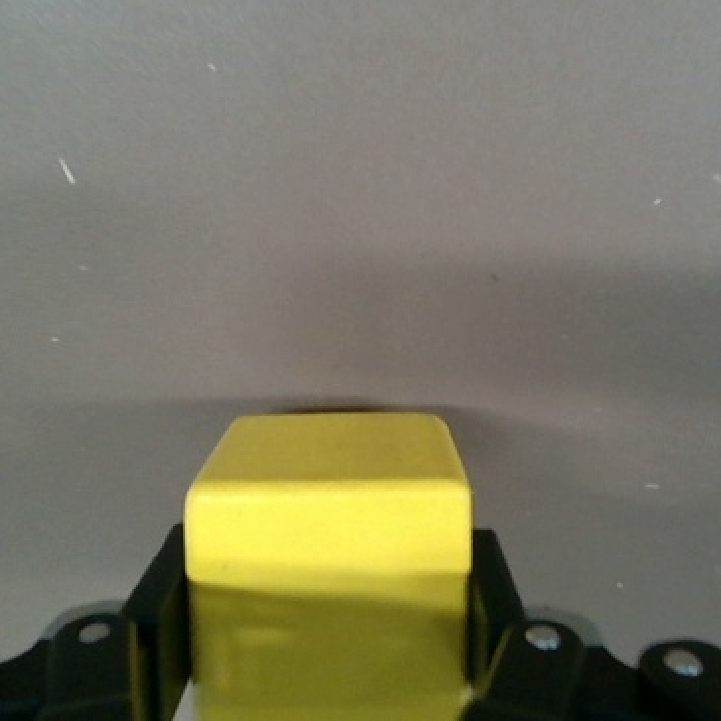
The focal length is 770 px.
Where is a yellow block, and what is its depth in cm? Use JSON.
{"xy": [327, 521], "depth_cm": 13.1}
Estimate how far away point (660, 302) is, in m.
0.190
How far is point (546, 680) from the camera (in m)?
0.104
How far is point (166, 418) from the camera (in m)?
0.198
